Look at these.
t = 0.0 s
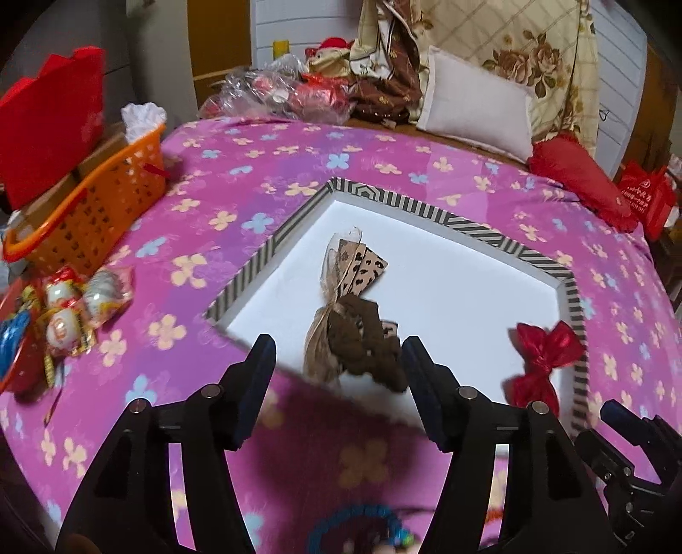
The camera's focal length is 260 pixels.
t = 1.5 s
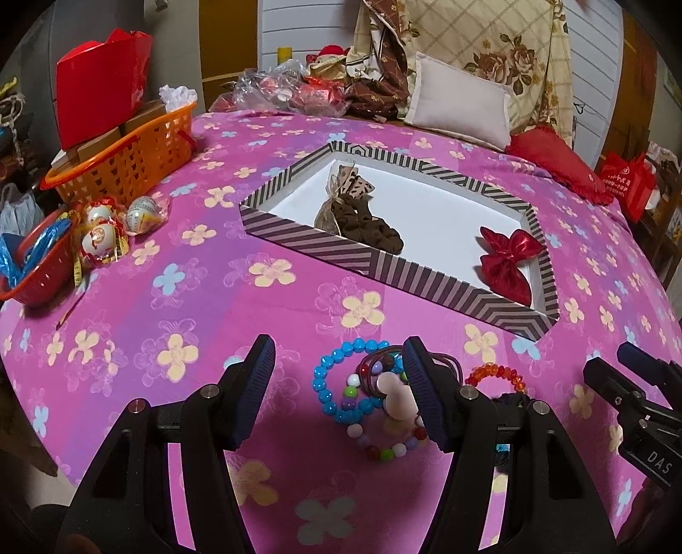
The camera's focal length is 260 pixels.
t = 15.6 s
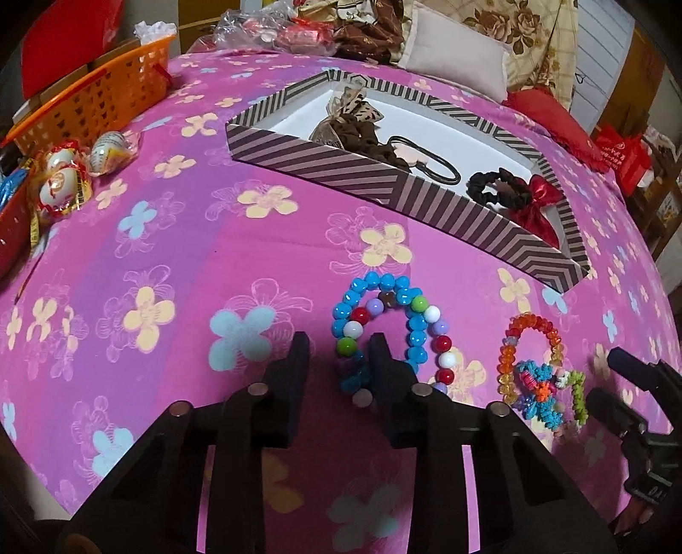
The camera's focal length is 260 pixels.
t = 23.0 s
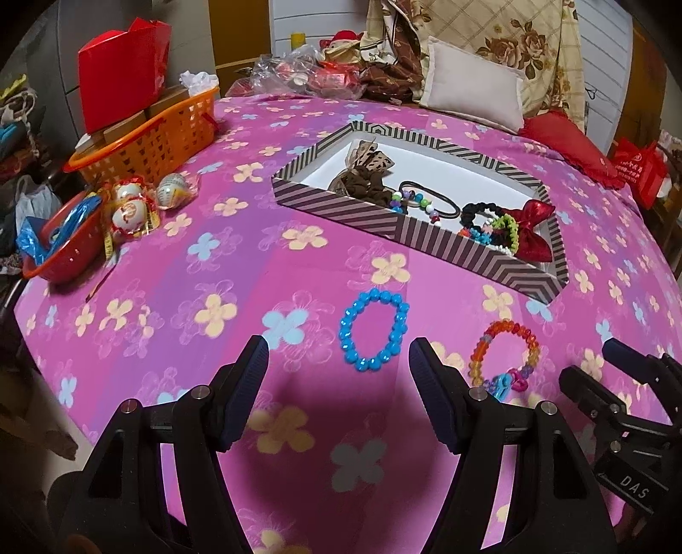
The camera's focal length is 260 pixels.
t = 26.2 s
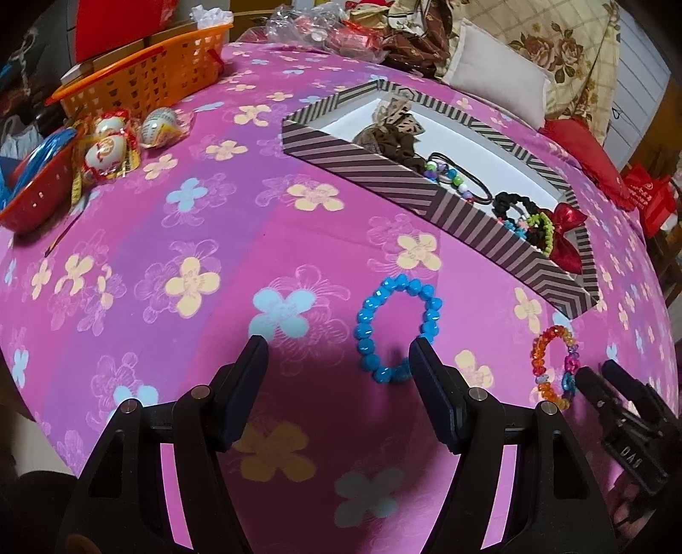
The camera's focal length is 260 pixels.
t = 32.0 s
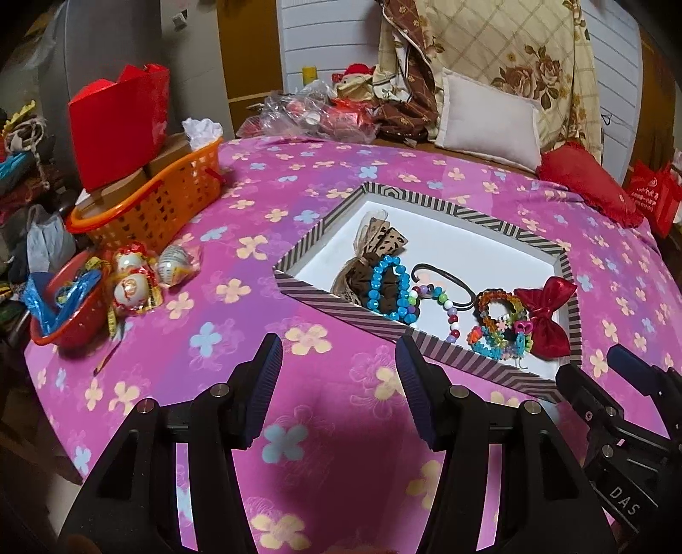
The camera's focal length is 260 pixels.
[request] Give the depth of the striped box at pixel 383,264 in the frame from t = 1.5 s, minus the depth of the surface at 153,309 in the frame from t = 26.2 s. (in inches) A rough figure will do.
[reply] 3 inches
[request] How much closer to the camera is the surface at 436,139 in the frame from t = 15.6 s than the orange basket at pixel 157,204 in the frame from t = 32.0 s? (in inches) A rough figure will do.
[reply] 2 inches
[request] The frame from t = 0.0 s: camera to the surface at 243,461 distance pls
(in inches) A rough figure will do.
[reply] 6 inches
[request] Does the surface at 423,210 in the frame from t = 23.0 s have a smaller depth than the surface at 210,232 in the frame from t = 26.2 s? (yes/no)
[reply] No
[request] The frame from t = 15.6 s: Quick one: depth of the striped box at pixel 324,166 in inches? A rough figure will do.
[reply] 7 inches
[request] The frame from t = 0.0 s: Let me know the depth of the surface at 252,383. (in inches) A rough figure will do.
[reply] 3 inches
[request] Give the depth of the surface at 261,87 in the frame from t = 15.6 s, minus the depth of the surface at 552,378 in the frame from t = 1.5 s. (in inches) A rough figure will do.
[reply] 6 inches
